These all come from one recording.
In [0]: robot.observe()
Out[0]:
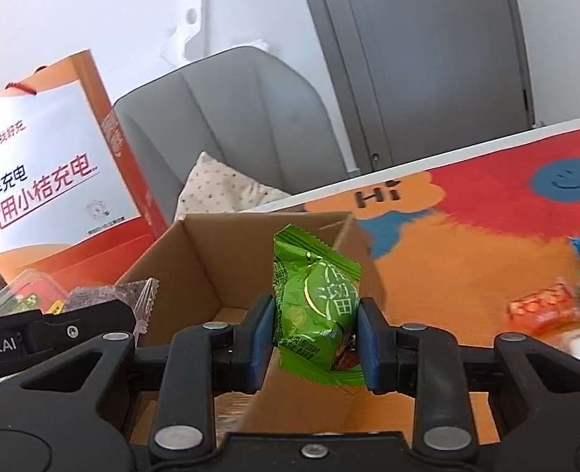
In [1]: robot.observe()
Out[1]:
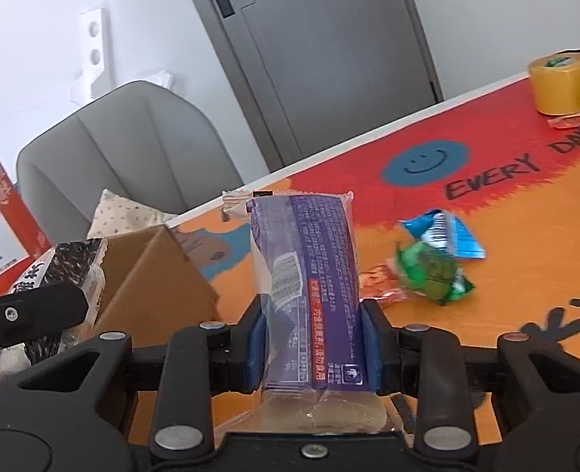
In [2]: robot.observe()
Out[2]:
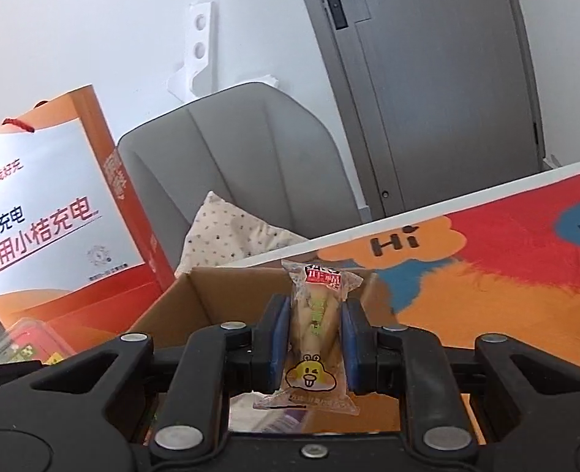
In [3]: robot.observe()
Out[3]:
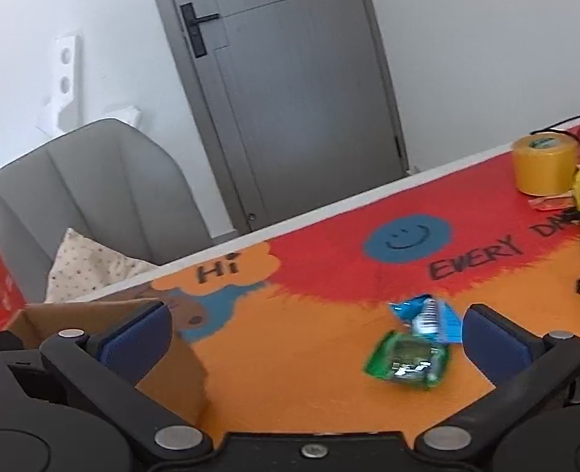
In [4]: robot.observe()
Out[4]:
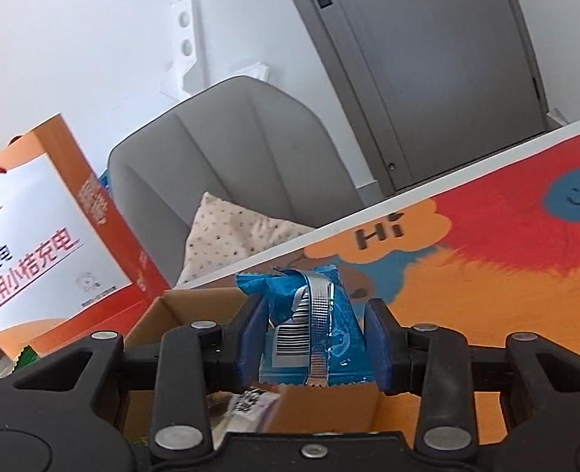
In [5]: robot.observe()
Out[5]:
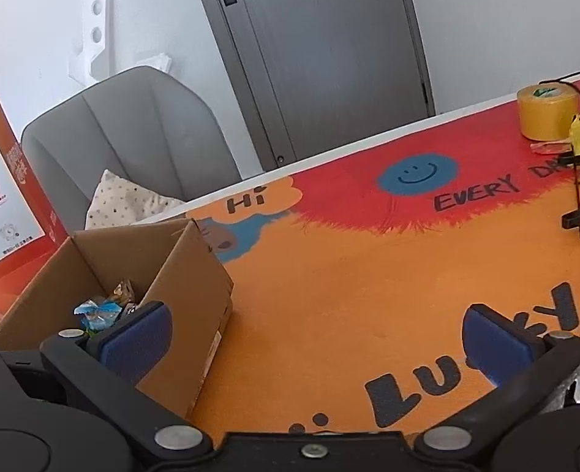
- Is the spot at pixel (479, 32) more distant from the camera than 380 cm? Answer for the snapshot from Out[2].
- No.
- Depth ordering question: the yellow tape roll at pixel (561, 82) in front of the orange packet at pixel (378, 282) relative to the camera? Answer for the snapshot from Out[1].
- No.
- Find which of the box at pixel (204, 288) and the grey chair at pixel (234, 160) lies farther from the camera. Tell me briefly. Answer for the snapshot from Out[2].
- The grey chair is deeper.
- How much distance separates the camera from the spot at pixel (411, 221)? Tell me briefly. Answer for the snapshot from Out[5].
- 44.4 cm from the camera.
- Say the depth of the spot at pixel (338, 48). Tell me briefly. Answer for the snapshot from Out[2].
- The depth is 173.2 cm.
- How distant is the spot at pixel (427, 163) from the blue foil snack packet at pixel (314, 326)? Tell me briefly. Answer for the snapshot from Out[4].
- Roughly 195.3 cm.
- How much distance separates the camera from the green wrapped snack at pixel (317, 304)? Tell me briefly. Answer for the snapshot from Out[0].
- 13.3 cm.
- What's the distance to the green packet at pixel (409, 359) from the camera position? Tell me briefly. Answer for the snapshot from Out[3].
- Depth: 28.7 cm.
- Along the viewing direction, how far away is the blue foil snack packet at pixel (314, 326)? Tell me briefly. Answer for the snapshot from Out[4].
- Roughly 13.1 cm.
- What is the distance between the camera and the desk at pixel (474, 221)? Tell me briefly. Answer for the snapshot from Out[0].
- Looks like 41.1 cm.
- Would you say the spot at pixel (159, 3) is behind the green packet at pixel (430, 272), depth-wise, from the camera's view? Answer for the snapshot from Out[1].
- Yes.
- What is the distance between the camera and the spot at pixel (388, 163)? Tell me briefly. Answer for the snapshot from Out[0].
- The spot at pixel (388, 163) sits about 203.6 cm away.
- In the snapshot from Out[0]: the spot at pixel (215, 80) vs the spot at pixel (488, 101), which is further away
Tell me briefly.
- I think the spot at pixel (488, 101).
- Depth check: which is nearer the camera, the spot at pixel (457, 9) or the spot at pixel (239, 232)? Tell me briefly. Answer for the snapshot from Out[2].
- the spot at pixel (239, 232)
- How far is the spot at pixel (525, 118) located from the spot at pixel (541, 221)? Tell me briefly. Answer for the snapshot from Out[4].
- Somewhere around 174.3 cm.
